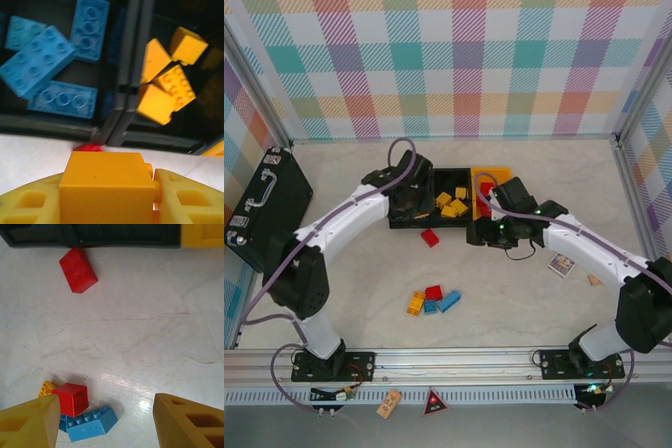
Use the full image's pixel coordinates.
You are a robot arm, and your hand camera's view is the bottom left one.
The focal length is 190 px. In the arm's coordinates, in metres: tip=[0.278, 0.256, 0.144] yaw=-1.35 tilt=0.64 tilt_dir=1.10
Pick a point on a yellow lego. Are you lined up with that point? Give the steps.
Yellow lego: pixel (45, 388)
Spot straight below the gripper: (165, 357)
Offset right in the picture ≈ -0.171 m
Offset up in the picture ≈ -0.059 m
Picture right, in the arm's axes = (cos(yaw), sin(yaw)) = (cos(-1.35), sin(-1.35)) = (0.219, -0.976)
Picture up, in the arm's axes = (-sin(yaw), cos(yaw)) = (0.976, 0.219)
Move = offset right × picture right + offset up × picture up = -0.171 × (0.219, -0.976) + (-0.059) × (0.976, 0.219) = (-0.095, 0.154) m
New position = tip + move = (0.278, 0.256) + (-0.095, 0.154) = (0.183, 0.410) m
Distance to move = √((-0.095)² + 0.154²) = 0.181 m
Lined up (within 0.02 m)? 0.181 ≥ 0.02, so no
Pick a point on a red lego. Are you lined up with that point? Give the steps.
Red lego: pixel (78, 270)
Spot straight below the gripper: (165, 357)
Offset right in the picture ≈ -0.102 m
Offset up in the picture ≈ 0.104 m
Picture right, in the arm's axes = (cos(yaw), sin(yaw)) = (cos(-1.35), sin(-1.35)) = (0.219, -0.976)
Picture up, in the arm's axes = (-sin(yaw), cos(yaw)) = (0.976, 0.219)
Move = offset right × picture right + offset up × picture up = -0.102 × (0.219, -0.976) + 0.104 × (0.976, 0.219) = (0.079, 0.122) m
New position = tip + move = (0.278, 0.256) + (0.079, 0.122) = (0.357, 0.378) m
Distance to move = √(0.079² + 0.122²) = 0.145 m
Lined up (within 0.02 m)? 0.145 ≥ 0.02, so no
